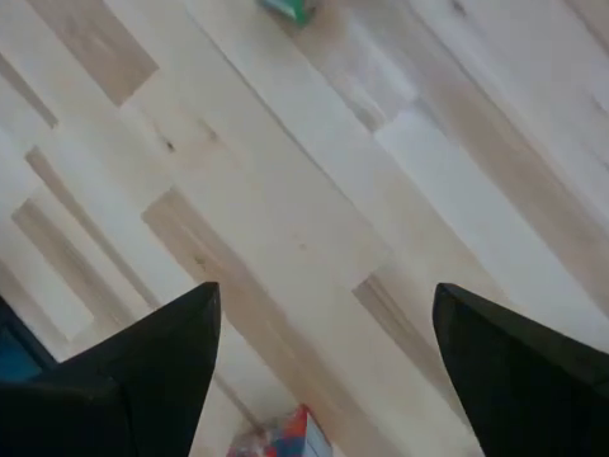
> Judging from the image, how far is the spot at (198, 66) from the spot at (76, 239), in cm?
~17.2 cm
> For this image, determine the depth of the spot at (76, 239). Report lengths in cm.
Roughly 33.2 cm from the viewpoint.
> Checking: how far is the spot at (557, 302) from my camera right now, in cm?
Estimated at 30.8 cm.
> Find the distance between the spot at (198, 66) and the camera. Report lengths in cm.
The camera is 31.1 cm from the spot at (198, 66).
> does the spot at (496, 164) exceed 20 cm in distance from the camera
Yep.
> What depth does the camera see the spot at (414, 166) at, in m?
The spot at (414, 166) sits about 0.306 m away.
